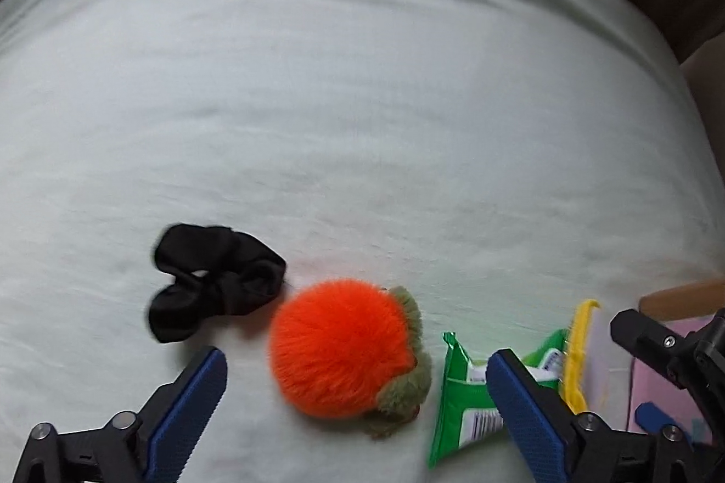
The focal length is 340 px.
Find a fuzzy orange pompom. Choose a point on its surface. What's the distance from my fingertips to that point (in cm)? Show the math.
Where the fingertips would meet: pixel (355, 352), depth ≈ 13.1 cm
Fuzzy orange pompom: pixel (341, 339), depth ≈ 13.7 cm
Forward = object depth - fingertip depth = 13.7 - 13.1 = 0.6 cm
Right of the fingertips ≈ -0.6 cm
Down from the fingertips ≈ -0.4 cm
Total distance = √(forward² + right² + down²) = √(0.6² + (-0.6)² + (-0.4)²) = 0.9 cm
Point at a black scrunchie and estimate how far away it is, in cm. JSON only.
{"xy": [225, 272], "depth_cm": 15.7}
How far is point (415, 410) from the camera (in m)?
0.156
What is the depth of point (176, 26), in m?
0.209
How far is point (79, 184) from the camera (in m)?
0.170
